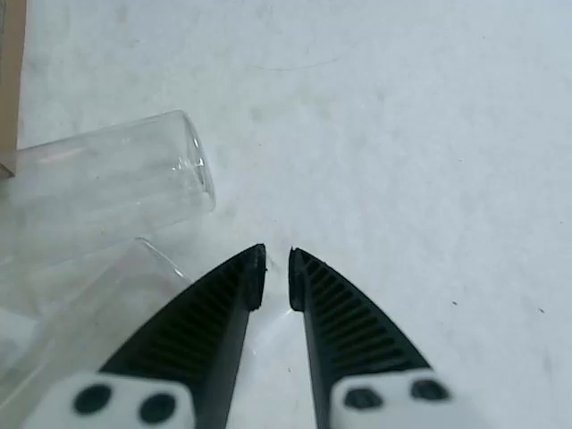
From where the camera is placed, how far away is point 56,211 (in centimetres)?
17.4

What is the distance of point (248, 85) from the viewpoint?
220 millimetres

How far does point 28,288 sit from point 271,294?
0.097 meters

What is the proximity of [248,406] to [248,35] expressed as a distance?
0.195 metres

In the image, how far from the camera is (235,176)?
197 millimetres

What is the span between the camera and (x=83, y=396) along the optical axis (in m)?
0.071

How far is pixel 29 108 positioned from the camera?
19.0cm

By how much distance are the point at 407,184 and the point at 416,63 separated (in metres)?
0.088

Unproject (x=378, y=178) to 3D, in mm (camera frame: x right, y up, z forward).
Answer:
(44, 19, 211)

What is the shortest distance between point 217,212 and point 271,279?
0.132 ft

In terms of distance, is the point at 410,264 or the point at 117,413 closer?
the point at 117,413

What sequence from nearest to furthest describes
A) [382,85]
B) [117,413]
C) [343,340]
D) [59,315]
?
[117,413] < [343,340] < [59,315] < [382,85]

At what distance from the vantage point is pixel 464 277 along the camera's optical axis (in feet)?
0.652

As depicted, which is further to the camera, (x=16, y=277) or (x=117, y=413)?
(x=16, y=277)

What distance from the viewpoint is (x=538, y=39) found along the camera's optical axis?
0.283 meters

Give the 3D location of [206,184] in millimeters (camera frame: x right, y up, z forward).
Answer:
(-42, 14, 192)

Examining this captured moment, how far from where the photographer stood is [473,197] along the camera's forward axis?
218 mm

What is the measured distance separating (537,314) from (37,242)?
0.759 feet

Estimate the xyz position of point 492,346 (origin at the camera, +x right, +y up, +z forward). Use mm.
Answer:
(92, -61, 188)

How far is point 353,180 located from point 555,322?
0.121 metres

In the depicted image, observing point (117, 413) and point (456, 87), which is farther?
point (456, 87)

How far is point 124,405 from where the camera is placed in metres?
0.069

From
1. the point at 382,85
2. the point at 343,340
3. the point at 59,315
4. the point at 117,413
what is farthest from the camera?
the point at 382,85
